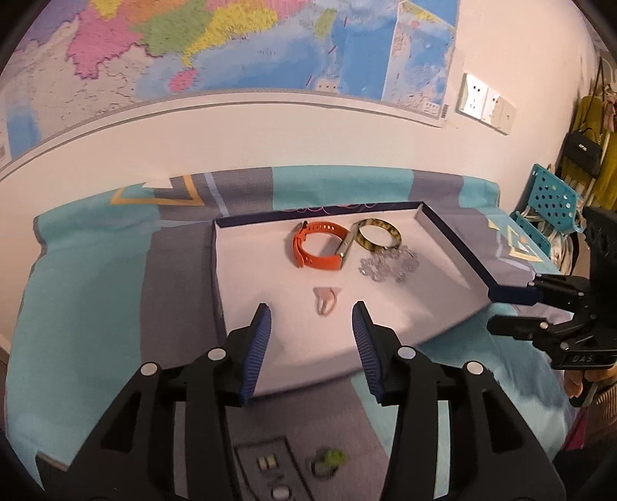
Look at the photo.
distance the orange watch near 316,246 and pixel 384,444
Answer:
~213 millimeters.
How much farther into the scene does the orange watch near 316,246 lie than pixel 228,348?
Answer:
~188 millimeters.
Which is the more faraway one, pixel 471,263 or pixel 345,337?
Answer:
Pixel 471,263.
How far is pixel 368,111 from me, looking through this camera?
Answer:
~305 millimeters.
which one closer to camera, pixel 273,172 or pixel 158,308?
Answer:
Pixel 158,308.
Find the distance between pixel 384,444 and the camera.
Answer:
~125 millimeters.
